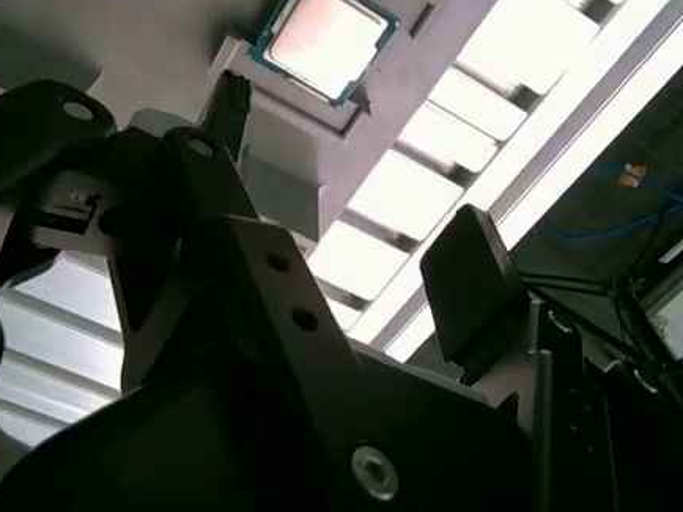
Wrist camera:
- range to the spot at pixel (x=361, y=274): 29 centimeters.
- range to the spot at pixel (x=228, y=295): 9 centimeters.
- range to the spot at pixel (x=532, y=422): 9 centimeters.
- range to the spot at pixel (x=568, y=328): 13 centimeters.
